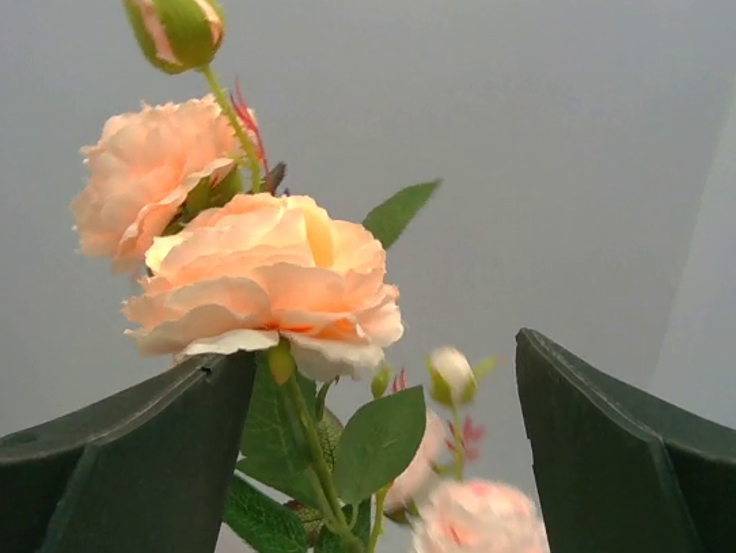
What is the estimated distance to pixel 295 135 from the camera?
565 mm

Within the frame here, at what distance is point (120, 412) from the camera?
0.090 meters

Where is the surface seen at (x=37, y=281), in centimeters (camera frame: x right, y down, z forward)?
(-37.3, 0.6, 61.2)

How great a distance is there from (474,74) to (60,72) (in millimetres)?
420

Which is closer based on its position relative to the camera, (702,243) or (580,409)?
(580,409)

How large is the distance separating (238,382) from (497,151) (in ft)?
1.611

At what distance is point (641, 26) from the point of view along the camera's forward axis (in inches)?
20.33

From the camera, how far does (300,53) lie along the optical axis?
53.9cm

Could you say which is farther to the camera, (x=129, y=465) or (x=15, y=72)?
(x=15, y=72)

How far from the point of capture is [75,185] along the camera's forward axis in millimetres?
580

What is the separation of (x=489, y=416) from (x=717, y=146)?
39.9 cm

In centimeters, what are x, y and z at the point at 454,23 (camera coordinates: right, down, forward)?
(8.6, -25.1, 52.4)

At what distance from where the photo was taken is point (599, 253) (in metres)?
0.594

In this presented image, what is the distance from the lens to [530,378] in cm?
13.1

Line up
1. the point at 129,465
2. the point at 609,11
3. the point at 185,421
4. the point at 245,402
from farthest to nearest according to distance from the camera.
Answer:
1. the point at 609,11
2. the point at 245,402
3. the point at 185,421
4. the point at 129,465

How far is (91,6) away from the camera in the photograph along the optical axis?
0.519 m

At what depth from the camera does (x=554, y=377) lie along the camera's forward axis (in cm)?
11.3

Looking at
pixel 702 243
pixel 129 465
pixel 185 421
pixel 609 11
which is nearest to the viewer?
pixel 129 465

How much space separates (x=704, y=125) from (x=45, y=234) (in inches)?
28.46

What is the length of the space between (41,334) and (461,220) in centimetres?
50.0

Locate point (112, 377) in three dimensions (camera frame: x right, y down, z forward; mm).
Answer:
(-303, 119, 641)

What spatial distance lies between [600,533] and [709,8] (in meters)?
0.597

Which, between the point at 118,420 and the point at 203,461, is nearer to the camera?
the point at 118,420
